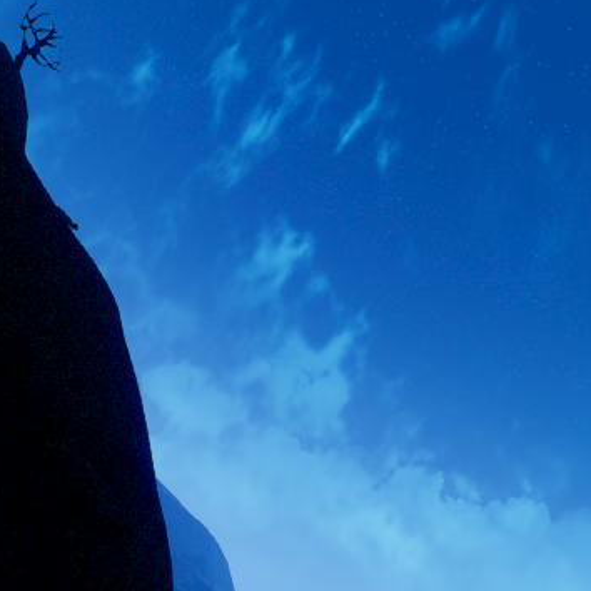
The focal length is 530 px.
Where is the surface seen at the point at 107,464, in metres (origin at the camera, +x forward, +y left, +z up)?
(12.98, 4.97, -4.50)

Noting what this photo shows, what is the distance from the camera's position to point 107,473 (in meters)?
12.6

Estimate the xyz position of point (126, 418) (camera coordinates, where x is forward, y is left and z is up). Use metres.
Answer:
(15.28, 5.18, -3.77)

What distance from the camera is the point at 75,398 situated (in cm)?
1355

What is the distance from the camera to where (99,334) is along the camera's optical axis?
1571 centimetres

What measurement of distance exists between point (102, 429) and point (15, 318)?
12.6 feet

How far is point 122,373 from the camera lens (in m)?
16.2

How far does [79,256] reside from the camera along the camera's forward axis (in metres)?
16.7

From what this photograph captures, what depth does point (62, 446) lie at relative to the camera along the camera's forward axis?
11.1m

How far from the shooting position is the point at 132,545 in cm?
1151

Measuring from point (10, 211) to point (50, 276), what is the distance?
204 centimetres

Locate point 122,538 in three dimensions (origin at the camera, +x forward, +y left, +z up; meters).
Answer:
(11.12, 3.98, -5.64)

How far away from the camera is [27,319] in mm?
13544

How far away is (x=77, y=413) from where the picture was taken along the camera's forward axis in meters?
13.3
